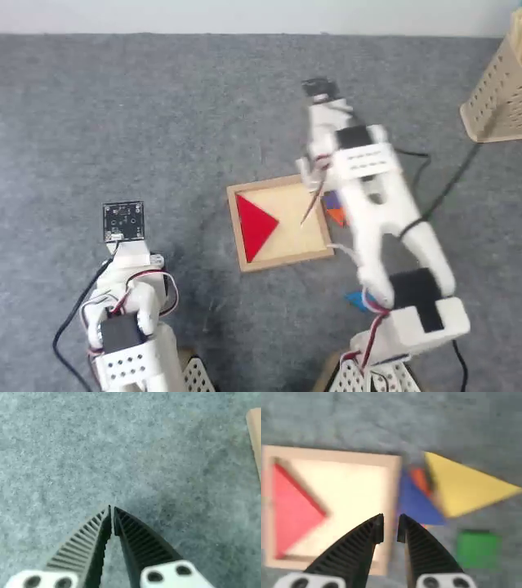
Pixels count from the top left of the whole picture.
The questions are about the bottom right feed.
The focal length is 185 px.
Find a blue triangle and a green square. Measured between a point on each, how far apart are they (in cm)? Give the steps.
Blue triangle: at (418, 504), depth: about 18.1 cm
Green square: at (477, 549), depth: about 18.8 cm
Gap in the image plane: about 7.6 cm
Depth gap = 18.8 - 18.1 = 0.7 cm
Total distance = sqrt(gap in the image plane^2 + depth gap^2) = sqrt(7.6^2 + 0.7^2) = 7.6 cm
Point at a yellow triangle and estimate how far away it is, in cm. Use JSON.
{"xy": [460, 487], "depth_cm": 17.8}
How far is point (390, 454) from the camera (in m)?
0.17
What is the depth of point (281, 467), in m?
0.18
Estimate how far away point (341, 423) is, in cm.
17.1
